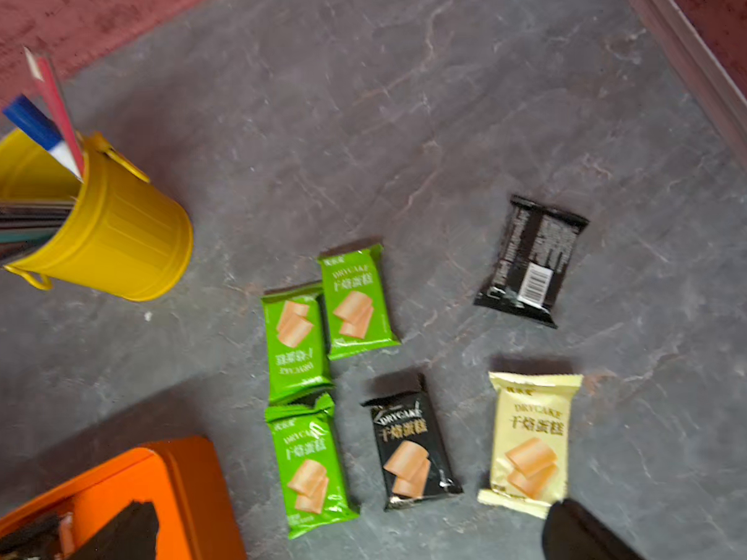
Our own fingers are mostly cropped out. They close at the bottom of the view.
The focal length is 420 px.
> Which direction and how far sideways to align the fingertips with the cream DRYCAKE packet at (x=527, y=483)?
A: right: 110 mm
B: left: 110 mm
A: right: 110 mm
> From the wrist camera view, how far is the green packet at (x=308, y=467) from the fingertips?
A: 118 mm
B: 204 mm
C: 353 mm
B: 204 mm
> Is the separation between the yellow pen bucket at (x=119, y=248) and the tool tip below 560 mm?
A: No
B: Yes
B: Yes
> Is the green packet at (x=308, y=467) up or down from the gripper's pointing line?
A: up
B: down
B: down
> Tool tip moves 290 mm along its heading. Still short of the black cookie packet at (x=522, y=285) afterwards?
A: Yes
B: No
B: No
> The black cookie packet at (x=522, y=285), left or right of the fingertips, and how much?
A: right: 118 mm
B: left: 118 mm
A: right: 118 mm
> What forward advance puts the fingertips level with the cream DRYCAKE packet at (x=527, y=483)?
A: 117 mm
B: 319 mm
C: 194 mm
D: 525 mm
A: 117 mm
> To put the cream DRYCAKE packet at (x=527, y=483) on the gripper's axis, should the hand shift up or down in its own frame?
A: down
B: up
A: down
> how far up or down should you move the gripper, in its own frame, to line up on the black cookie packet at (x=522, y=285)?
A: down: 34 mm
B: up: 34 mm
A: down: 34 mm
